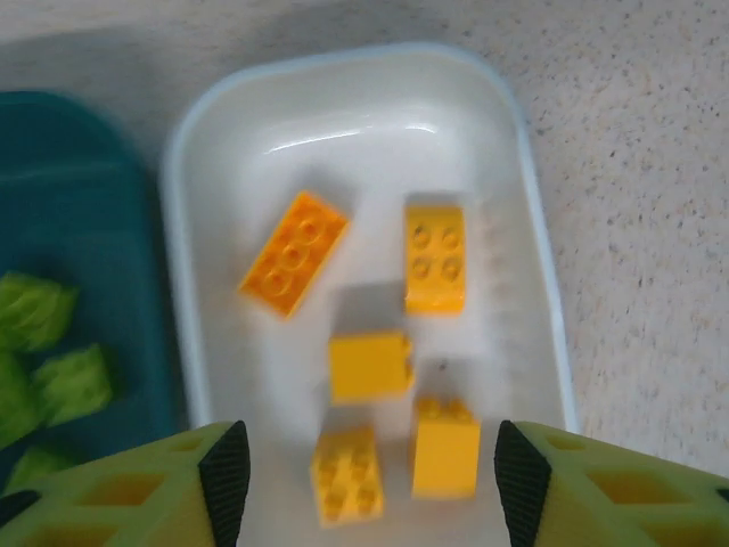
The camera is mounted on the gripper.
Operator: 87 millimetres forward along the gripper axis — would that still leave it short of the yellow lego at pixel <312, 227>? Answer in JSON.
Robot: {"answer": true}
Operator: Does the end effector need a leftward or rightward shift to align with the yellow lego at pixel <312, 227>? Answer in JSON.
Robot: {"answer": "left"}
